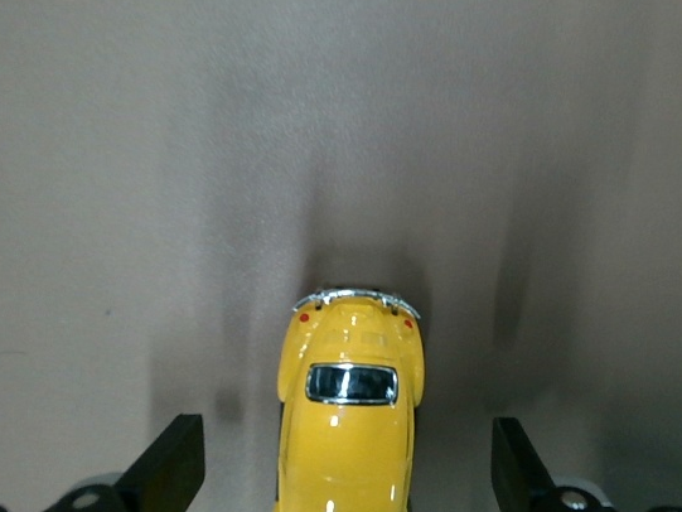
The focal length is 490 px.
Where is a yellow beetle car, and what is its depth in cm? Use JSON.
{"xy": [349, 387], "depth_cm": 12.8}
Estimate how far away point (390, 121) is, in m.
0.152
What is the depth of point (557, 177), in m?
0.156
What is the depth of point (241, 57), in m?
0.149
